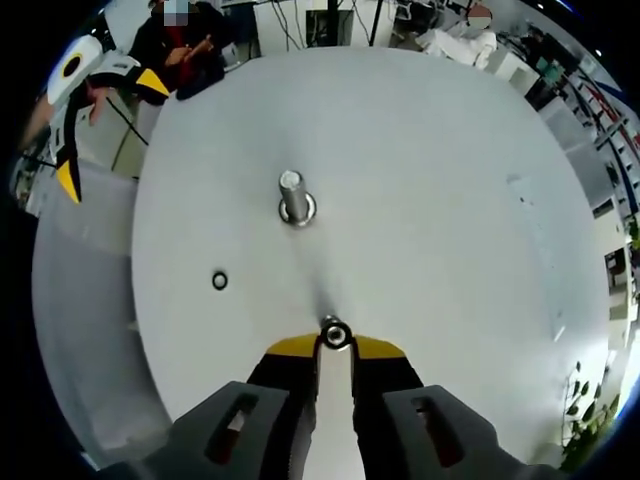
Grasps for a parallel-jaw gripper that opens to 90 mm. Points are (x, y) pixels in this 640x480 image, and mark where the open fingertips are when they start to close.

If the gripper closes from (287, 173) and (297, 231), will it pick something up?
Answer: Yes

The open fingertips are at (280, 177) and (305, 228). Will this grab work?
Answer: Yes

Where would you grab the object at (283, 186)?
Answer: [[271, 204], [318, 193]]

